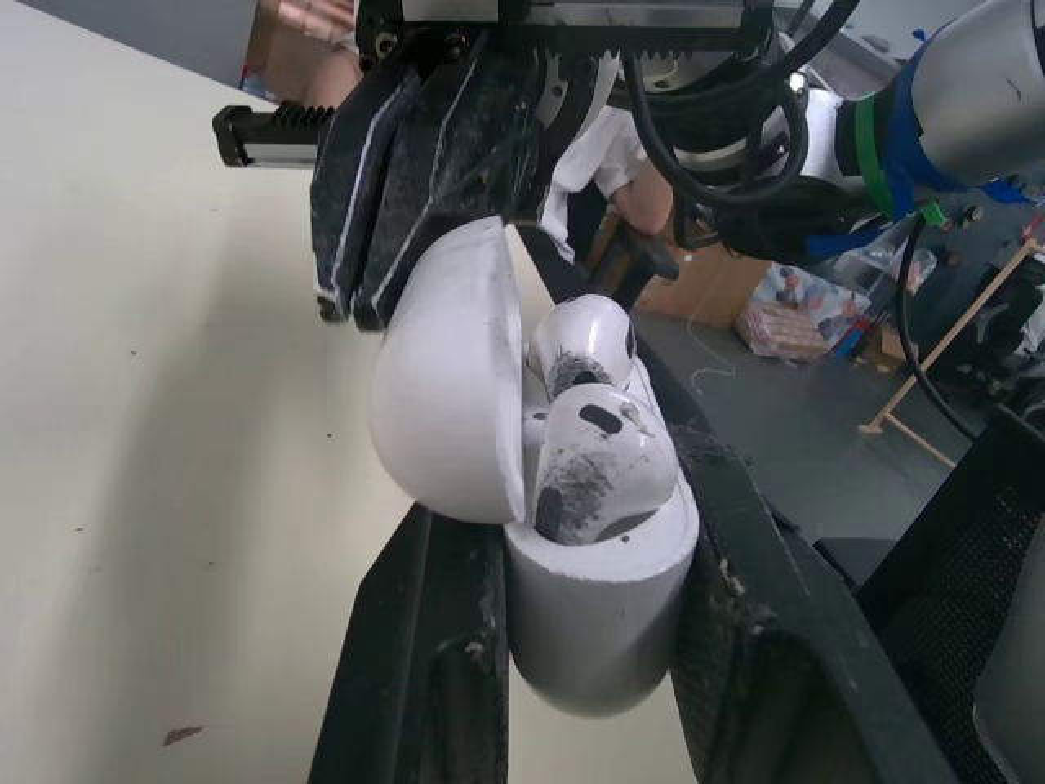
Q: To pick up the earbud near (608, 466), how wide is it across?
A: 1.4 centimetres or so.
